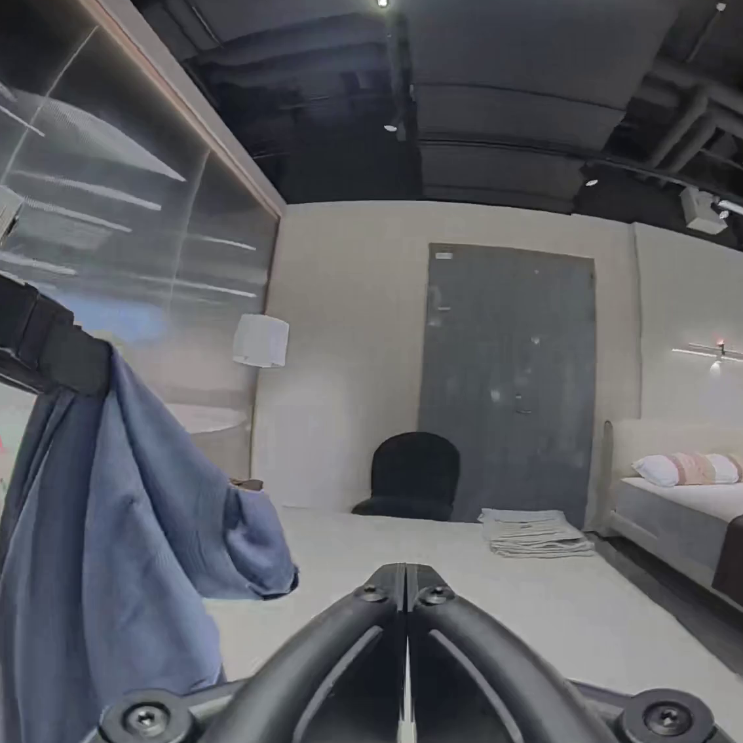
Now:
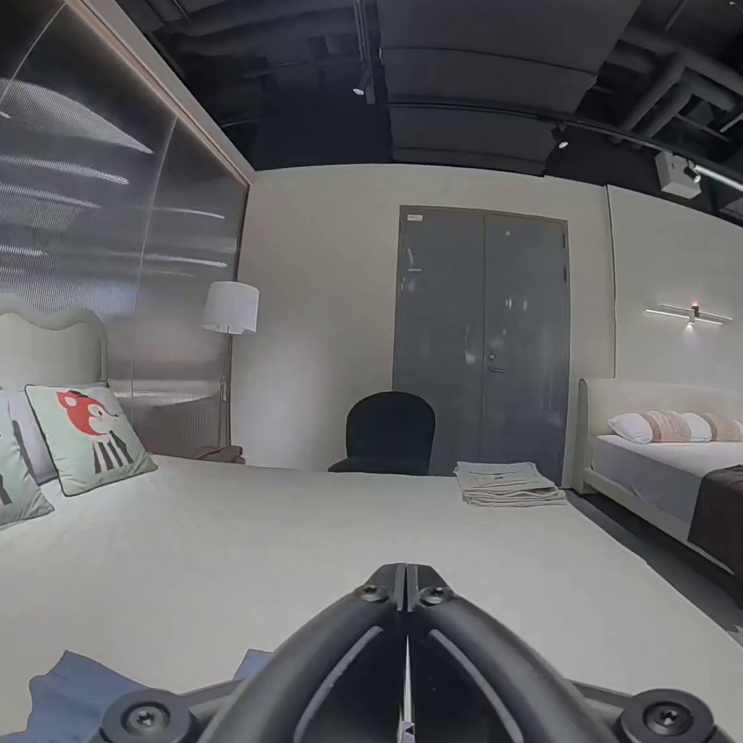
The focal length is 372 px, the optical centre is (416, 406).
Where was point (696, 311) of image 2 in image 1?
[722, 349]
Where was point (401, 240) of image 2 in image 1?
[430, 277]
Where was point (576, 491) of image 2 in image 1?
[599, 534]
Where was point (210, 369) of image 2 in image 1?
[236, 400]
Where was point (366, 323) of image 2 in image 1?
[393, 360]
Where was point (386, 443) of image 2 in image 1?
[410, 483]
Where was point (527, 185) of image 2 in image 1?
[554, 223]
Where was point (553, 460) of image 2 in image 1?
[577, 504]
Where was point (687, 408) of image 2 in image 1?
[713, 448]
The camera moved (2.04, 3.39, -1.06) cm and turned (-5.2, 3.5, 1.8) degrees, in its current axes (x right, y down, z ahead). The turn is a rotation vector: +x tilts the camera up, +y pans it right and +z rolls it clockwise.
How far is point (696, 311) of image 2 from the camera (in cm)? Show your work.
Match in image 1: (722, 349)
Lens distortion: too large to triangulate
Depth by eye ≈ 282.8 cm
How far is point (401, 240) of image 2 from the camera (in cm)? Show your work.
Match in image 1: (430, 277)
Lens distortion: too large to triangulate
Depth by eye ≈ 281.6 cm
